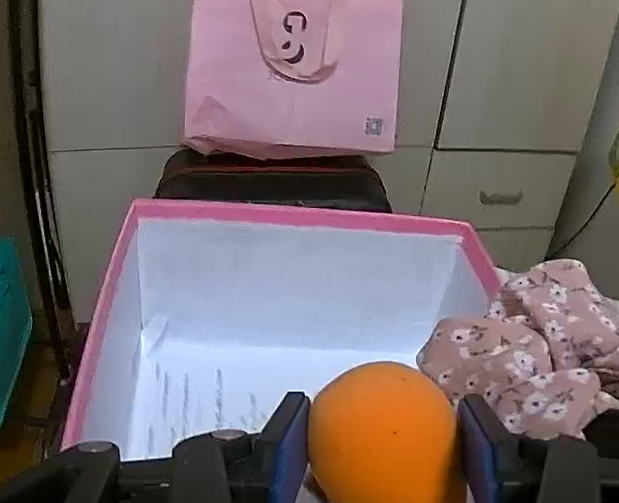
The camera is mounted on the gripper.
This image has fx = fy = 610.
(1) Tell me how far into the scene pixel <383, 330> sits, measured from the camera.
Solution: 16.0in or so.
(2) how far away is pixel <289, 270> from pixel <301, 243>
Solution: About 0.8in.
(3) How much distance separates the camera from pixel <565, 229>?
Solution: Close to 51.6in.
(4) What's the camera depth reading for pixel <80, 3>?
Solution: Close to 33.6in.
